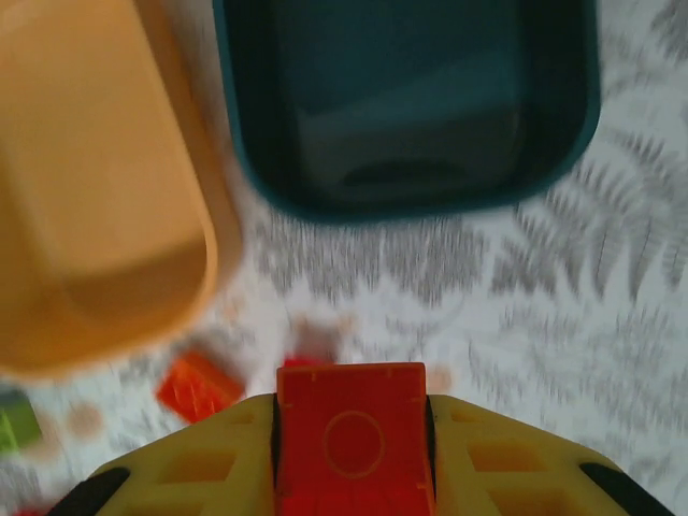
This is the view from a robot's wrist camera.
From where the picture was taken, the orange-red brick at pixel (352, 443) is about 0.08 m away.
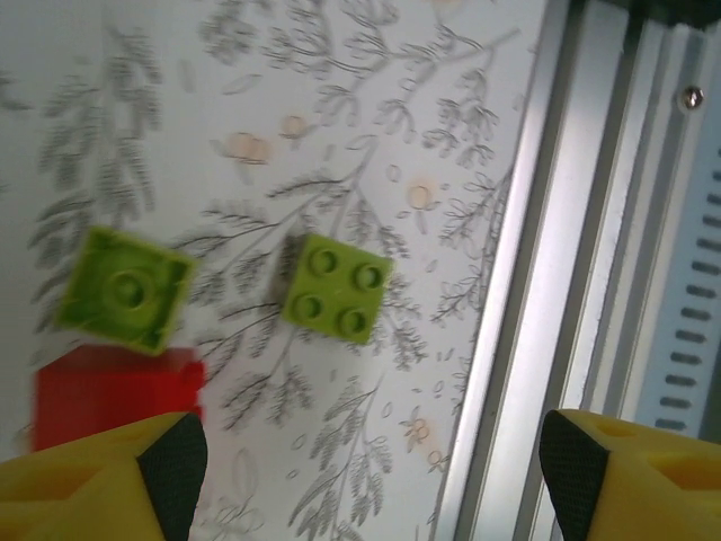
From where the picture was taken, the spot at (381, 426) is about 0.18 m away.
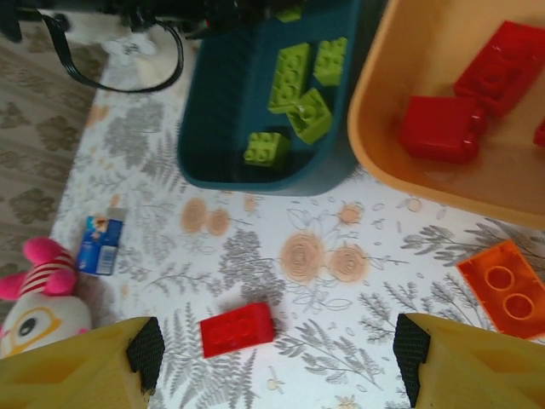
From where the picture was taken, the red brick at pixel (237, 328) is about 0.27 m away.
